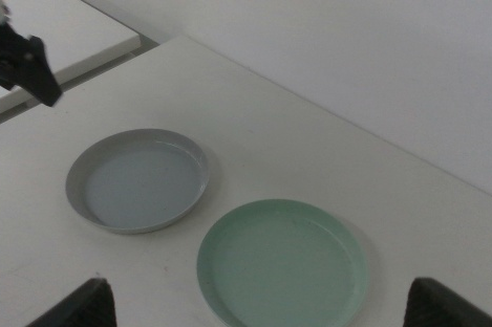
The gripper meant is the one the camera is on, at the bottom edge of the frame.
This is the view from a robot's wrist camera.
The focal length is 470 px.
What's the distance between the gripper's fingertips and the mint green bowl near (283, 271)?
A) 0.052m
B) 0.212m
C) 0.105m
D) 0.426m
D
